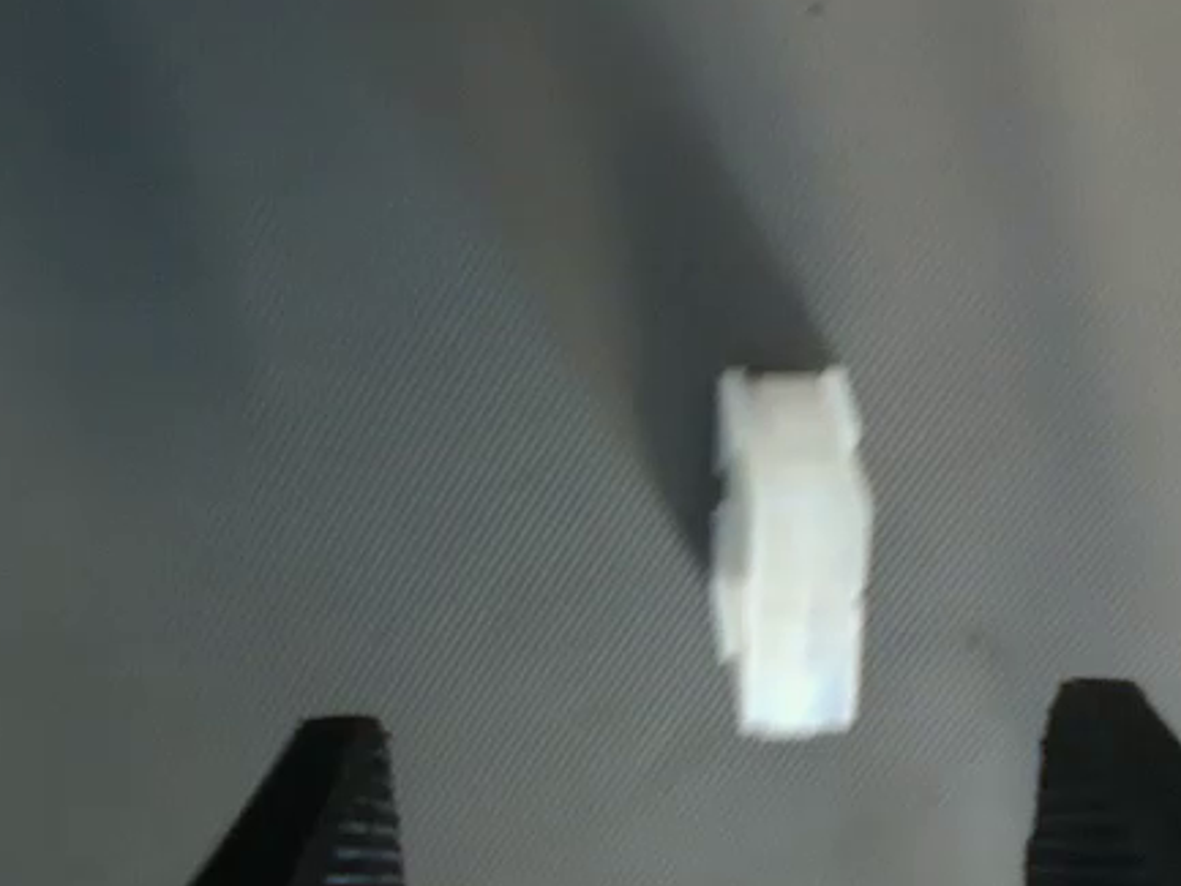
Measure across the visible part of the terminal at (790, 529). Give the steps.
True size: about 3.3 cm
Edges: (790, 372), (790, 740)
Size in pixels = 740 - 372 = 368 px
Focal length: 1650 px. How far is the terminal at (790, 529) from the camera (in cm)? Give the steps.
Depth = focal length * true size / size in pixels = 1650 * 3.3 / 368 = 14.8 cm
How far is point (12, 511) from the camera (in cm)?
16.0
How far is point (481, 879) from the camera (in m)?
0.181
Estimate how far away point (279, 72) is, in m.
0.144
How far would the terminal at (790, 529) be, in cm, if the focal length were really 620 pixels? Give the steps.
Depth = focal length * true size / size in pixels = 620 * 3.3 / 368 = 5.6 cm
